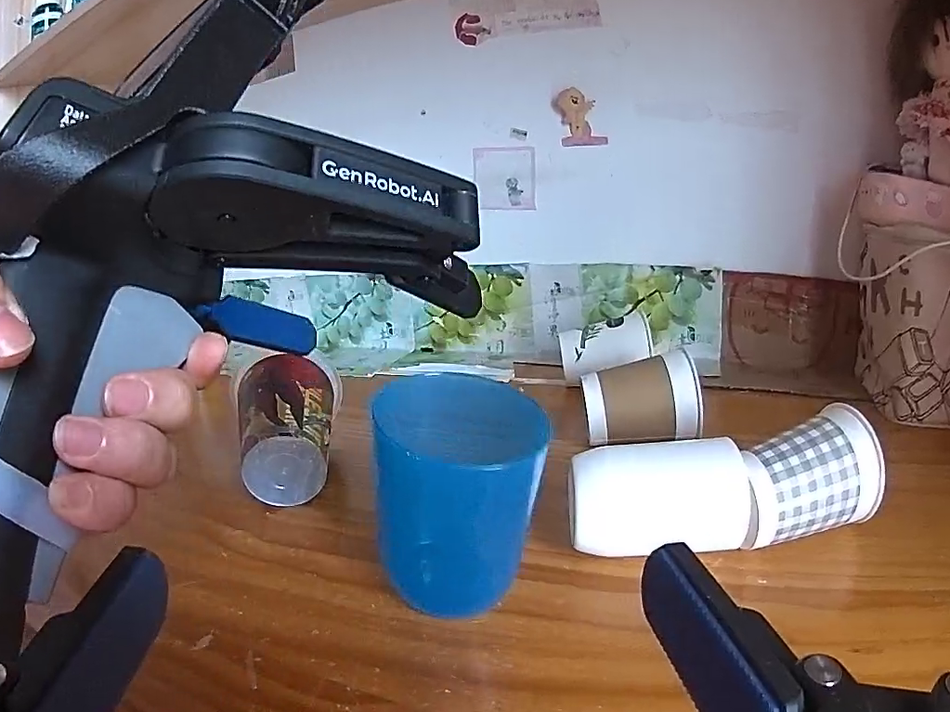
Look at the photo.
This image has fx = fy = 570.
how far the blue plastic cup at pixel (456,490) from the wooden desk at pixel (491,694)
[meters] Use a full sentence.
=> The distance of the blue plastic cup from the wooden desk is about 0.087 m.
How wide is the blue plastic cup where the fingers would close on it in meters? Use a full sentence.
=> The blue plastic cup measures 0.066 m across.
